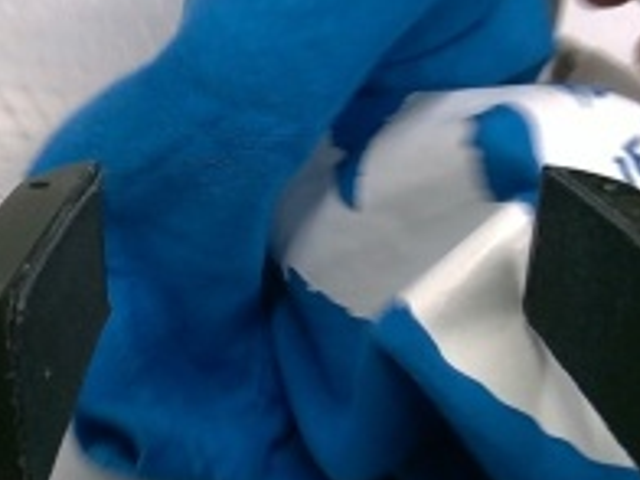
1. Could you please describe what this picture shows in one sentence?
A close-up, slightly blurry view between two dark gripper jaws shows rumpled blue and white fabric lying on a pale surface.
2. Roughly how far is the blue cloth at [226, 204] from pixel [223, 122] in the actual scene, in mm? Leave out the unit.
16
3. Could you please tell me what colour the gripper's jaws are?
Black
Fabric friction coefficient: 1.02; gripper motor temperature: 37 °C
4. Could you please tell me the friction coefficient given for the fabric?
1.02
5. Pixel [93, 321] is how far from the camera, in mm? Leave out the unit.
92
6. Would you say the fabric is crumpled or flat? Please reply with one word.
Crumpled
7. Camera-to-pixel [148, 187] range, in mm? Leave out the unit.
135
